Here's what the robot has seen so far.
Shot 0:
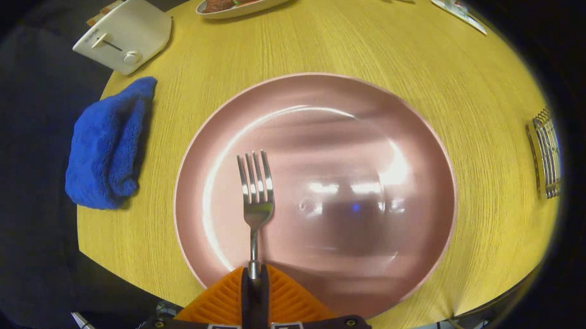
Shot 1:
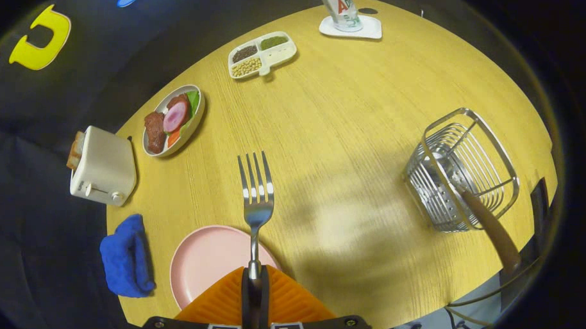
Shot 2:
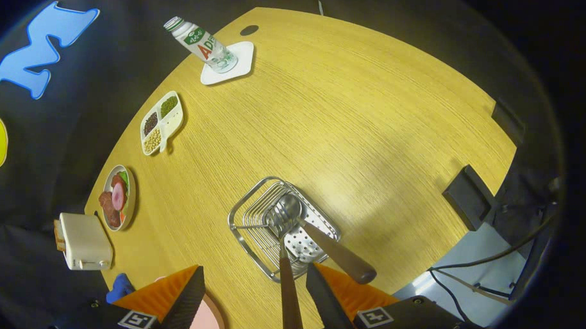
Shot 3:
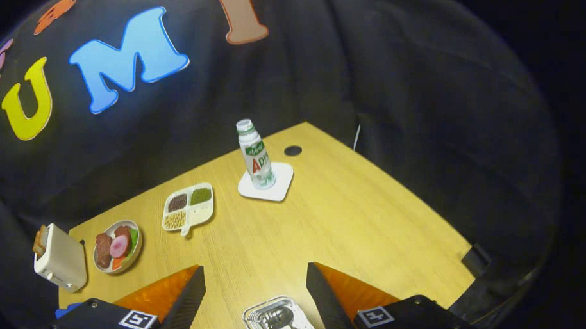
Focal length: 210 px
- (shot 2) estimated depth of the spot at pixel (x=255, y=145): 0.347 m
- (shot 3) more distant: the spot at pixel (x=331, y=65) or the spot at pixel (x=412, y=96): the spot at pixel (x=331, y=65)
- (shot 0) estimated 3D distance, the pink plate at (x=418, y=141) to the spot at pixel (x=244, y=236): 0.154 m
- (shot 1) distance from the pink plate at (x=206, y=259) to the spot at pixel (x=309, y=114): 0.304 m
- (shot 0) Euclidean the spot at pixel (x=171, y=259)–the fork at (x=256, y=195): 0.124 m
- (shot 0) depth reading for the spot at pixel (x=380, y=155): 0.145 m
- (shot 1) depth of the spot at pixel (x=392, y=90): 0.293 m
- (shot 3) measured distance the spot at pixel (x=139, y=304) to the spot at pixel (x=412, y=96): 0.781 m
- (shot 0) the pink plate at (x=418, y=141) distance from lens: 0.129 m
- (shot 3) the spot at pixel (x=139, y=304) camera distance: 0.058 m
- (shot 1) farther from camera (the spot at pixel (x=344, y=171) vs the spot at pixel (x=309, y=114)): the spot at pixel (x=309, y=114)
